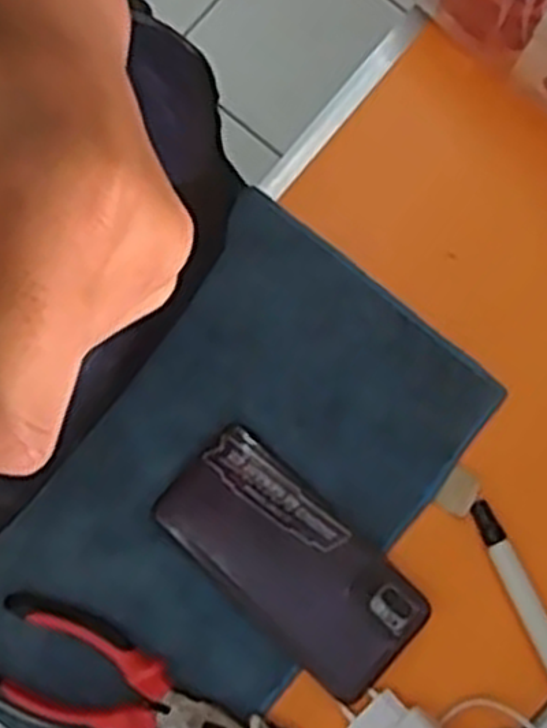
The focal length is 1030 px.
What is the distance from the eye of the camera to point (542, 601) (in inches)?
24.50

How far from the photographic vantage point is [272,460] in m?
0.635

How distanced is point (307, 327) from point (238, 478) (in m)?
0.102

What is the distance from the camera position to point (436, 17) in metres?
0.647

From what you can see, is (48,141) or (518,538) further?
(518,538)

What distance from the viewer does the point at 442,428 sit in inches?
25.04

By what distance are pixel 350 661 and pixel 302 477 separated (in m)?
0.109

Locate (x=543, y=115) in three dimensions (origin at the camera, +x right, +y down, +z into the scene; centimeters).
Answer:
(17.4, -16.0, 64.6)

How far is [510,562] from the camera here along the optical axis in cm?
62.7

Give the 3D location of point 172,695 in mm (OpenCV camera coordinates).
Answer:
(-57, 189, 616)

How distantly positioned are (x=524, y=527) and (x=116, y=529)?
9.65 inches

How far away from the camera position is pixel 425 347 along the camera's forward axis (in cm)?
64.4

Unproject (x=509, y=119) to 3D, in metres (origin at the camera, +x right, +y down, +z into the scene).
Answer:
(0.154, -0.159, 0.653)

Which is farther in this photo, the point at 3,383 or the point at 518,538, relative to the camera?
the point at 518,538

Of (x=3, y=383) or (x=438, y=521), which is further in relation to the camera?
(x=438, y=521)

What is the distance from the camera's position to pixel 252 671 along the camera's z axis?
24.56 inches

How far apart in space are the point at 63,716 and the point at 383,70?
44.2 centimetres

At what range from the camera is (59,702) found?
2.024 feet

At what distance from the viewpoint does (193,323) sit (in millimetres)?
648

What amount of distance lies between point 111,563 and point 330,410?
15.8cm

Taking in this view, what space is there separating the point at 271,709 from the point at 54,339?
0.481 metres
